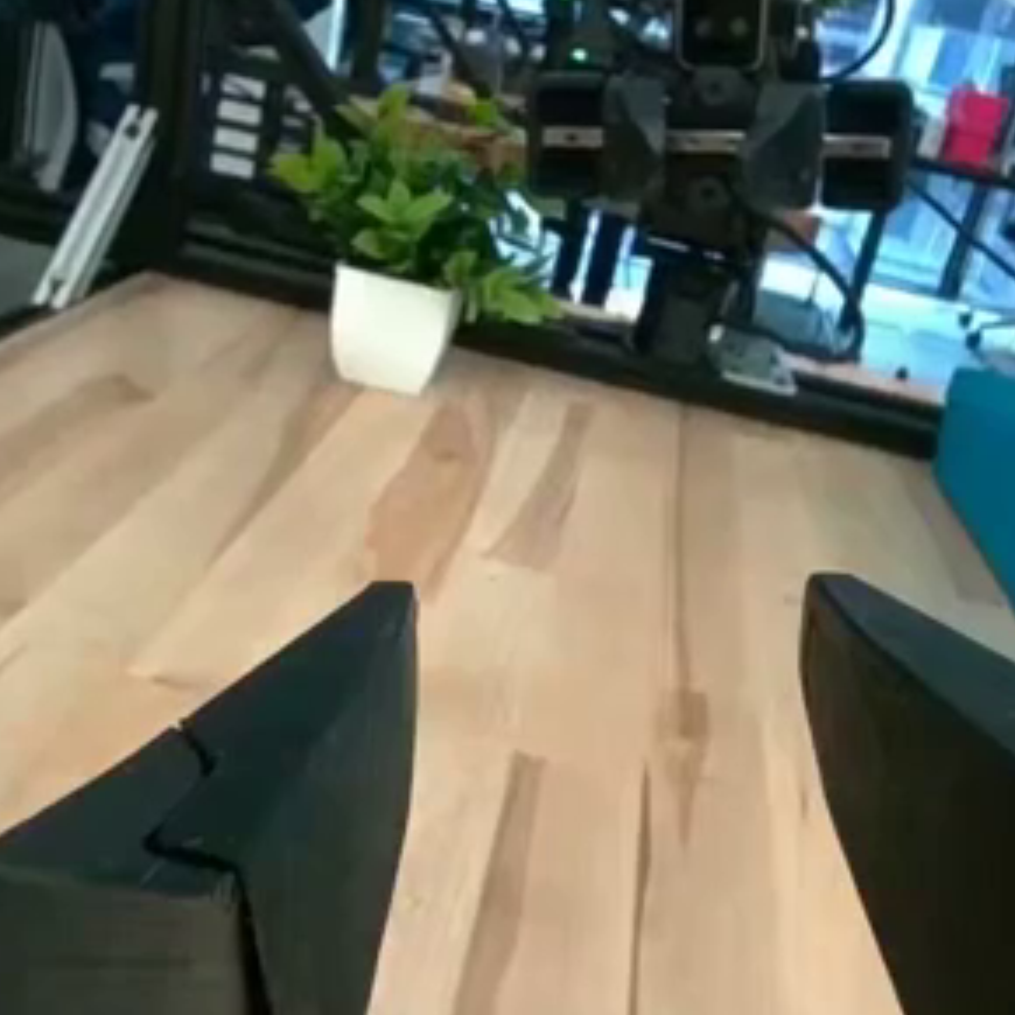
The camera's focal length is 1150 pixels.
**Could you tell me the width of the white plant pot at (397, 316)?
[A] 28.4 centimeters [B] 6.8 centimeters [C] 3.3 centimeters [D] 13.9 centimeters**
B

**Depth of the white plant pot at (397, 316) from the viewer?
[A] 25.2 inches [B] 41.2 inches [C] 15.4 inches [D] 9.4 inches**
A

